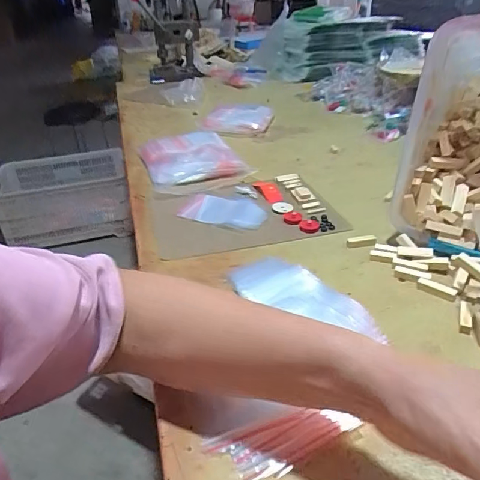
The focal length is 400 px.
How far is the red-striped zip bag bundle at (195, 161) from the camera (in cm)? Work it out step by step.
Opposite edges: (150, 181), (246, 163)
True size ≈ 20.1 cm
Size in pixels = sqrt((246 - 150)^2 + (181 - 163)^2) = 98 px
Distance from the camera = focal length * true size / size in pixels = 400 * 20.1 / 98 = 82.0 cm
